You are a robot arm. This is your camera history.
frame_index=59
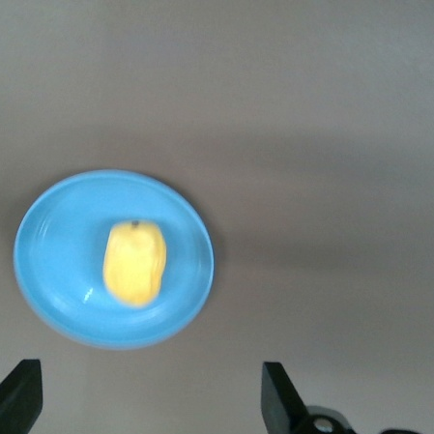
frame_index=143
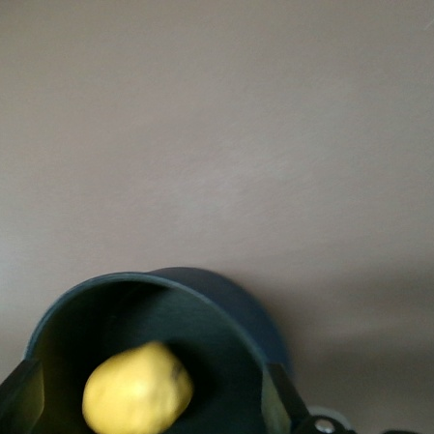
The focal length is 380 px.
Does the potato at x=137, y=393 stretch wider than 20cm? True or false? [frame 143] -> False
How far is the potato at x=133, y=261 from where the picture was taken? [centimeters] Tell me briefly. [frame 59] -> Looking through the camera, the potato at x=133, y=261 is about 35.1cm away.
